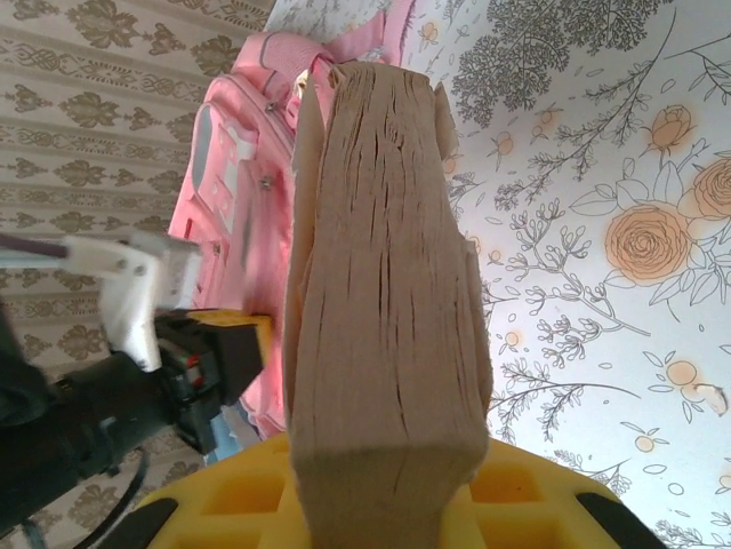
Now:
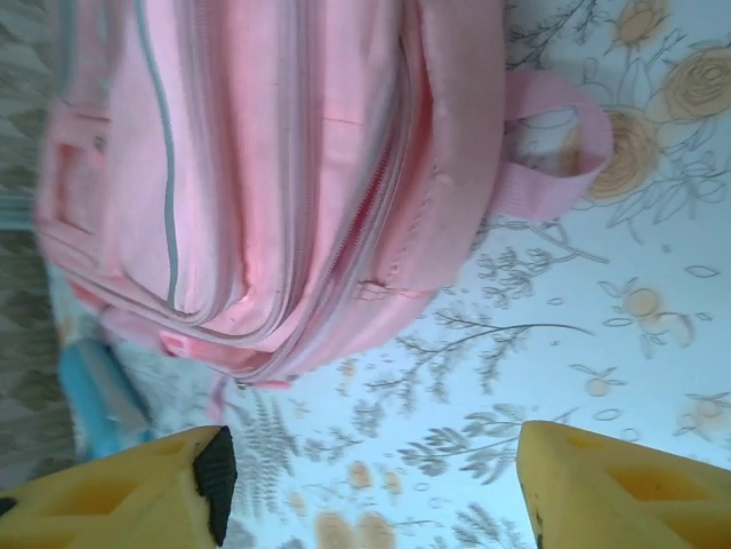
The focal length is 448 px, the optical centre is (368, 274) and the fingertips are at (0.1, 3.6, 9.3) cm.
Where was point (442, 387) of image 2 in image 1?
[510, 431]
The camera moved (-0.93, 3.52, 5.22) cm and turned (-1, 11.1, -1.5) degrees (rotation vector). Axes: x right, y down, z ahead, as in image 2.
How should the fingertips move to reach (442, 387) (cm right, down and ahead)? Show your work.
Same point in image 1: (510, 431)
Lens distortion: small
Corrected for the turn = (510, 431) rotated by (1, -11.1, 1.5) degrees = (415, 419)
Disparity in y = 419 - 387 = 32 px
Pixels from centre = 419 - 274 = 145 px
Depth = (focal length · move down - pixels from centre · move ahead) / disparity = (448 · 3.52 - 145 · 5.22) / 32 = (1576.96 - 756.9) / 32 = 820.06 / 32 = 25.6 cm
Right of the camera = (x - centre x) · depth / focal length = (442 - 368) · 25.6 / 448 = 4.2 cm
Down from the camera = (y - centre y) · depth / focal length = (387 - 274) · 25.6 / 448 = 6.5 cm
Offset = (right, down, depth) - fingertips = (4.2, 6.5, 25.6) - (0.1, 3.6, 9.3) = (4.1, 2.9, 16.3) cm
Between the fingers? no
